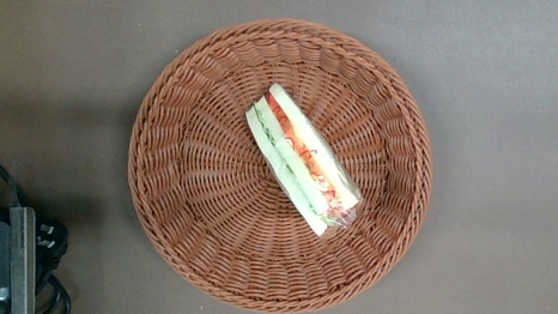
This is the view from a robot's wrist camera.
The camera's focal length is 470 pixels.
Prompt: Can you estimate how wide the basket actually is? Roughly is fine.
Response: about 0.29 m

